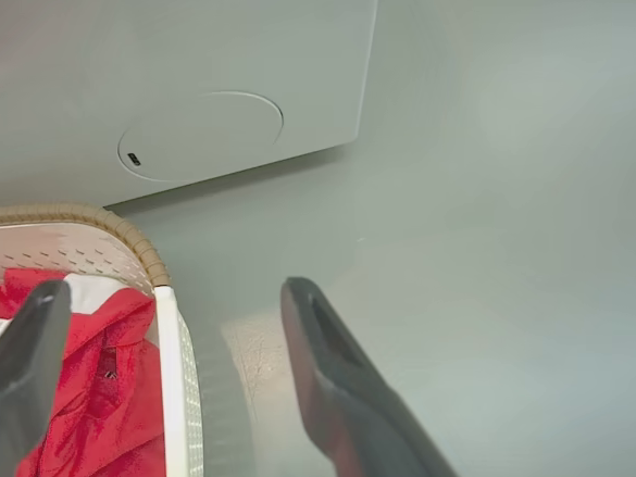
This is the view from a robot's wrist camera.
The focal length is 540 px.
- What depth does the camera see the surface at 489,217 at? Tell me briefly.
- Approximately 405 mm.
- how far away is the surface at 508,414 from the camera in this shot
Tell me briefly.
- I'd estimate 355 mm.
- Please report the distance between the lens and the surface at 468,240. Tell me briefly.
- Estimated at 400 mm.
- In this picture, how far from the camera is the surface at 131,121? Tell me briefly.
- About 310 mm from the camera.
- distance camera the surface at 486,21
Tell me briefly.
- The depth is 465 mm.
